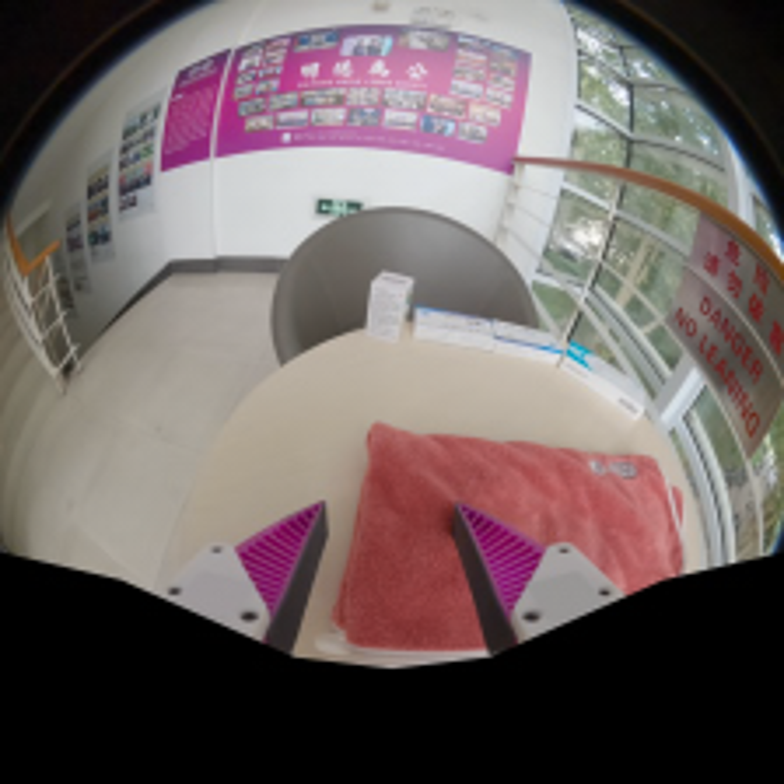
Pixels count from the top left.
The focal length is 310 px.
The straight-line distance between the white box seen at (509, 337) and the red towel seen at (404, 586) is 34.5 cm.
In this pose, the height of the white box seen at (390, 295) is 7.3 cm.
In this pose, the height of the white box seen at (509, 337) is 2.1 cm.
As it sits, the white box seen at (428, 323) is 2.0 cm tall.
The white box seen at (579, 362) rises 2.3 cm from the work surface.
